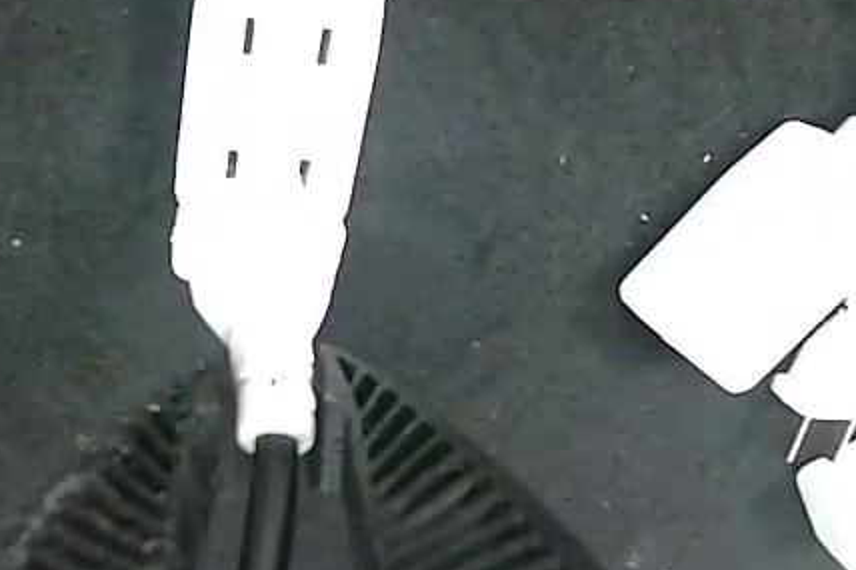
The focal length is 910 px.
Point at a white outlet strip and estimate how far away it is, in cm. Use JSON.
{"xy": [283, 95], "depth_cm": 14.1}
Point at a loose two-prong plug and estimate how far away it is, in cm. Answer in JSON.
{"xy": [843, 373], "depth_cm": 20.0}
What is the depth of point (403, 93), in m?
0.168
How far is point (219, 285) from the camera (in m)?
0.136
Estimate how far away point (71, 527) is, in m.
0.094
